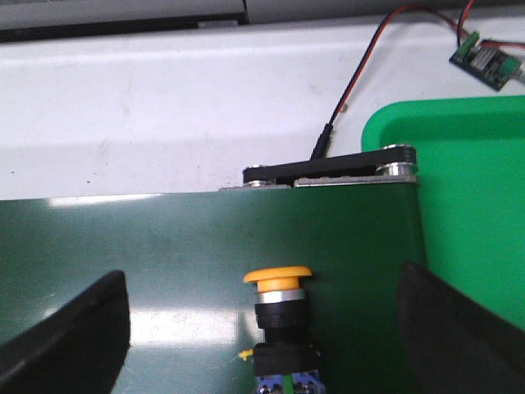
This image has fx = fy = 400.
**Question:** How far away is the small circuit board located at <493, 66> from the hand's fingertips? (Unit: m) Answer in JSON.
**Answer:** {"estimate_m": 0.324}

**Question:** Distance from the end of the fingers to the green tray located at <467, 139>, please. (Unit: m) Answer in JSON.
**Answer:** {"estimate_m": 0.276}

